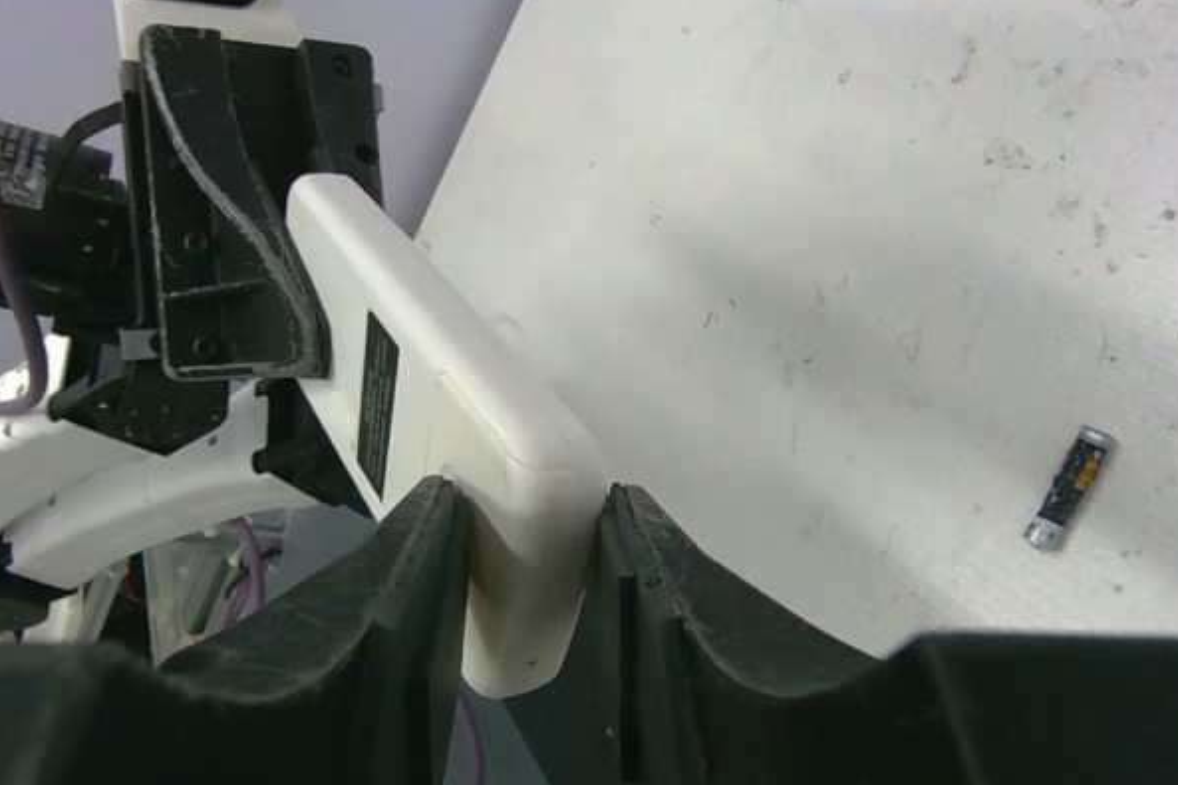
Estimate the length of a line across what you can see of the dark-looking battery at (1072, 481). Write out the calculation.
Actual size ≈ 4.3 cm
Opposite edges: (1036, 548), (1101, 431)
Apparent size = √((1101 − 1036)² + (548 − 431)²) = 134 px
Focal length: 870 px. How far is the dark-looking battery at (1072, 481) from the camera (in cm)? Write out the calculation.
Distance from the camera = focal length × actual size ÷ apparent size = 870 × 4.3 ÷ 134 = 27.9 cm
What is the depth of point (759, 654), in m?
0.075
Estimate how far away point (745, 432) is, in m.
0.402
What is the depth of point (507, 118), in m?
0.668
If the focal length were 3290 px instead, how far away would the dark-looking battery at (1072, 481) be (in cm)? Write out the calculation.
Distance from the camera = focal length × actual size ÷ apparent size = 3290 × 4.3 ÷ 134 = 105.6 cm
